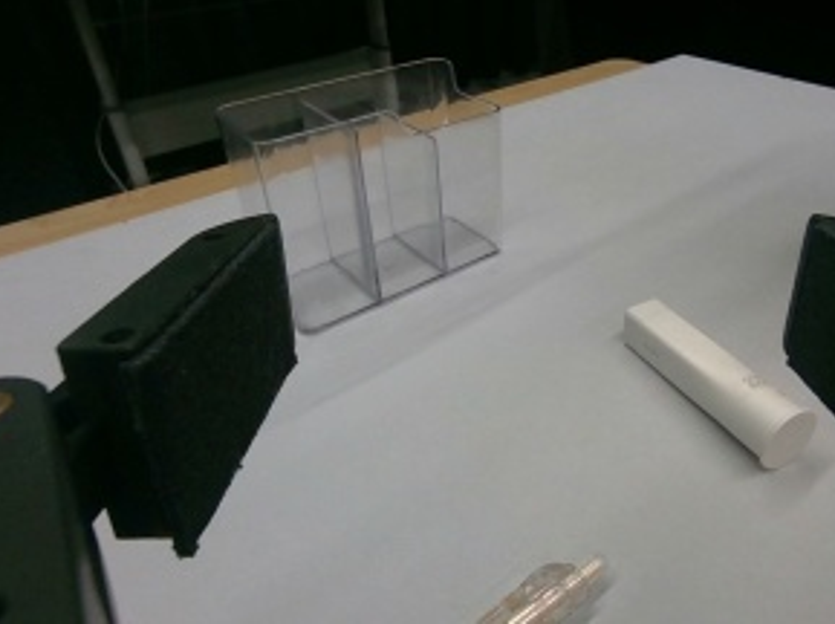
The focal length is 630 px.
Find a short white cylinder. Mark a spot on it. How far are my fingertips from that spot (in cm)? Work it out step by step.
Where the fingertips would meet: at (524, 250), depth ≈ 10.8 cm
Short white cylinder: at (720, 379), depth ≈ 24.9 cm
Ahead = object depth - fingertip depth = 24.9 - 10.8 = 14.1 cm
Right of the fingertips ≈ 8.4 cm
Down from the fingertips ≈ 4.5 cm
Total distance = sqrt(ahead^2 + right^2 + down^2) = sqrt(14.1^2 + 8.4^2 + 4.5^2) = 17.0 cm
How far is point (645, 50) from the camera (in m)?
1.327
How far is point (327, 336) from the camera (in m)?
0.316
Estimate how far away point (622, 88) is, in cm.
64.0
